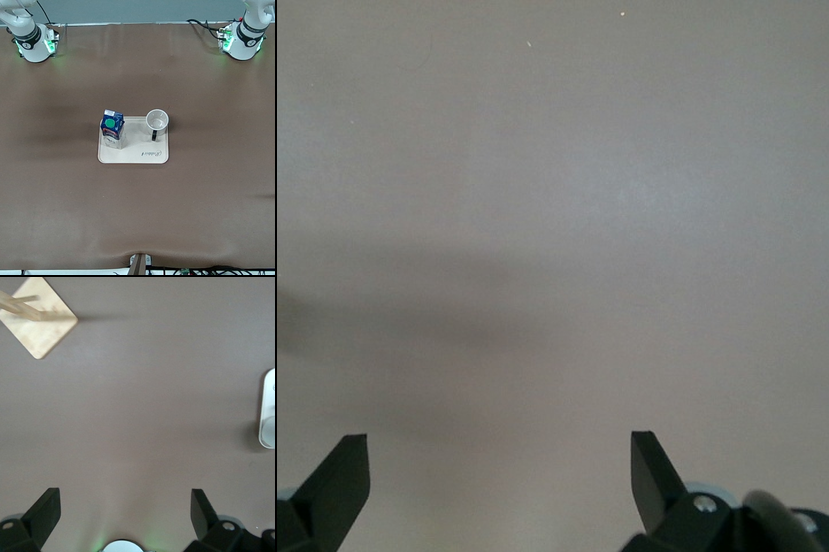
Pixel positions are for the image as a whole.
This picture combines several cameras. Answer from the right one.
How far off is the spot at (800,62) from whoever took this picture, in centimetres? It's about 53.6 centimetres away.
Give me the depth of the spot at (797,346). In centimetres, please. 57.8 centimetres.
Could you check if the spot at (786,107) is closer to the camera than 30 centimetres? No
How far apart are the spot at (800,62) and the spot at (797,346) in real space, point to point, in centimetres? approx 34.4 centimetres
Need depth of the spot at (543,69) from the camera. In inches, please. Approximately 21.2 inches.
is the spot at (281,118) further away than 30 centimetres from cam Yes
